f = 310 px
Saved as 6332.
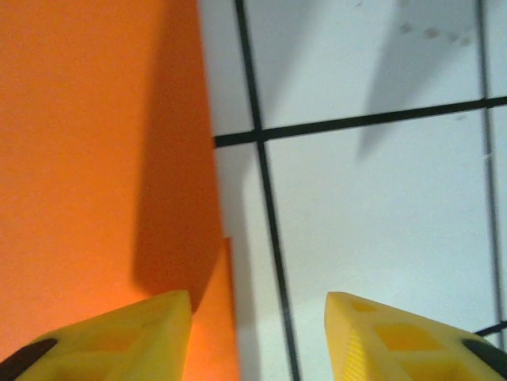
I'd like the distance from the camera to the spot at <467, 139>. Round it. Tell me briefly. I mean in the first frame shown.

The spot at <467, 139> sits 13 cm from the camera.

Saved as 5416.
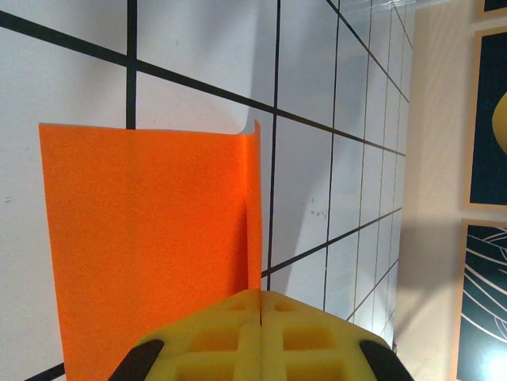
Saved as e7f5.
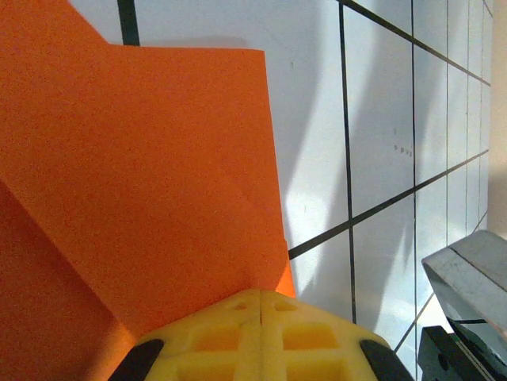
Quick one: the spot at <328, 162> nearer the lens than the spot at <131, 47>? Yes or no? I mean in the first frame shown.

no

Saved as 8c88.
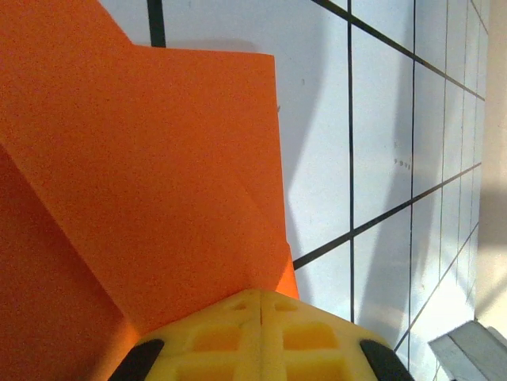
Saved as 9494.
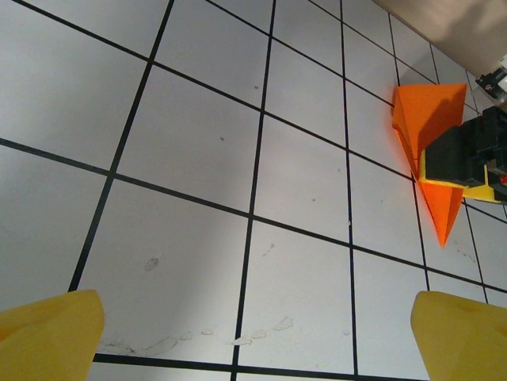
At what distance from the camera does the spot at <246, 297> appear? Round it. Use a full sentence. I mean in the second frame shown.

The z-distance from the camera to the spot at <246, 297> is 8 cm.

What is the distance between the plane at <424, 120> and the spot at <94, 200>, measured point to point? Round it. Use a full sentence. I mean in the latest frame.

The 3D distance between the plane at <424, 120> and the spot at <94, 200> comes to 35 cm.

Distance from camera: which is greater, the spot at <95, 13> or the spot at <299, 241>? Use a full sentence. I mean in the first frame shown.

Of the spot at <95, 13> and the spot at <299, 241>, the camera is farther from the spot at <299, 241>.

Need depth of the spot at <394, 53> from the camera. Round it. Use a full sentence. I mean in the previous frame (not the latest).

The picture puts the spot at <394, 53> at a depth of 18 cm.

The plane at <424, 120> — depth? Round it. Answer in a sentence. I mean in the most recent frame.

The camera's distance to the plane at <424, 120> comes out to 36 cm.

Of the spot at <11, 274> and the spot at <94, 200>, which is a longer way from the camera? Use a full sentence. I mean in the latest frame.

Comparing the spot at <94, 200> and the spot at <11, 274>, the more distant object is the spot at <94, 200>.

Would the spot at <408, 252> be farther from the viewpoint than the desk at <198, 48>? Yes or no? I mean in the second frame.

yes

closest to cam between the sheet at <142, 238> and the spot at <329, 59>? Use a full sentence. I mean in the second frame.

Between the sheet at <142, 238> and the spot at <329, 59>, the one that comes first in depth is the sheet at <142, 238>.

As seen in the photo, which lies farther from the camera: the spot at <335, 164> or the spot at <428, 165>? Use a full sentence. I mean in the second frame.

From the camera's viewpoint, the farther of the spot at <335, 164> and the spot at <428, 165> is the spot at <428, 165>.

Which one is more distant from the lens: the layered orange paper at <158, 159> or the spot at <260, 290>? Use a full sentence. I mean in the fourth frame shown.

Measured from the camera, the farther of the layered orange paper at <158, 159> and the spot at <260, 290> is the spot at <260, 290>.

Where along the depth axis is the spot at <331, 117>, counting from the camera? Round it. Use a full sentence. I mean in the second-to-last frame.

Judging by eye, the spot at <331, 117> is 13 cm from the camera.

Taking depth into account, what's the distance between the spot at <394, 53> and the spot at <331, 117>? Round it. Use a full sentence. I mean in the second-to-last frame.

Measured in 3D, the distance from the spot at <394, 53> to the spot at <331, 117> is 9 cm.

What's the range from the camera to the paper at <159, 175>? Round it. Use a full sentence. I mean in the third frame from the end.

The camera sees the paper at <159, 175> at a depth of 7 cm.

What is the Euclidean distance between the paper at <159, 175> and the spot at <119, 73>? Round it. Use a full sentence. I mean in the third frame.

The actual distance between the paper at <159, 175> and the spot at <119, 73> is close to 2 cm.

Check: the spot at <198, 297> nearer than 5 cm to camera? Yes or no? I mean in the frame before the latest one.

no

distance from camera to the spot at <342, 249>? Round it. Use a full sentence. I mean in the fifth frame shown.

From the lens, the spot at <342, 249> is about 27 cm away.

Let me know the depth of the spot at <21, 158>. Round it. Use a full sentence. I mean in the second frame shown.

Measured from the camera, the spot at <21, 158> is 8 cm away.

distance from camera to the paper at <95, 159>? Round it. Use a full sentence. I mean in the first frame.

Relative to the camera, the paper at <95, 159> sits at a depth of 9 cm.

